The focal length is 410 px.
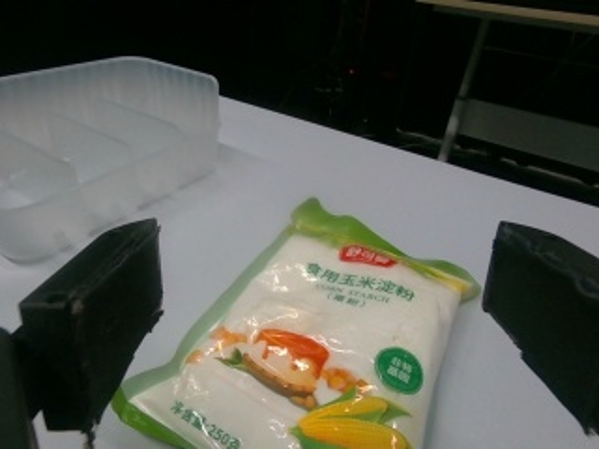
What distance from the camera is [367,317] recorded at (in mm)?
236

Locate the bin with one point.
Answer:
(55, 148)

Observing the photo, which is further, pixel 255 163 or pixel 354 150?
pixel 354 150

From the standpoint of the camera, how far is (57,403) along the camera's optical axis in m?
0.066

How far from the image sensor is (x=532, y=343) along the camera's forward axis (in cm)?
8.3

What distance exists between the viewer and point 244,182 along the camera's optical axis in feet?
1.371

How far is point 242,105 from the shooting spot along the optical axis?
61.2cm

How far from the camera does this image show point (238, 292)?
0.845 ft

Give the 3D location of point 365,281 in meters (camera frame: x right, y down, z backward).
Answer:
(0.042, 0.037, -0.263)

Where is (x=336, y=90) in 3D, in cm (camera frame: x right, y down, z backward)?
(17.8, -65.8, -200.7)

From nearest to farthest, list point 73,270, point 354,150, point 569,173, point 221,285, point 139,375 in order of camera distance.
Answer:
point 73,270 → point 139,375 → point 221,285 → point 354,150 → point 569,173

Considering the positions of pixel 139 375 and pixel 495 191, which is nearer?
pixel 139 375

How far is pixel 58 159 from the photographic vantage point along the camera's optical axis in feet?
0.966

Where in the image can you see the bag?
(326, 345)

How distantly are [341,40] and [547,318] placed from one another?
2.024m

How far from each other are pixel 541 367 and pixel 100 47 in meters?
1.527

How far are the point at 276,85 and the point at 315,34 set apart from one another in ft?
0.833

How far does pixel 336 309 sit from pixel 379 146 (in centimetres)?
33.2

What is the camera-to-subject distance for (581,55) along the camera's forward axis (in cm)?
142.1
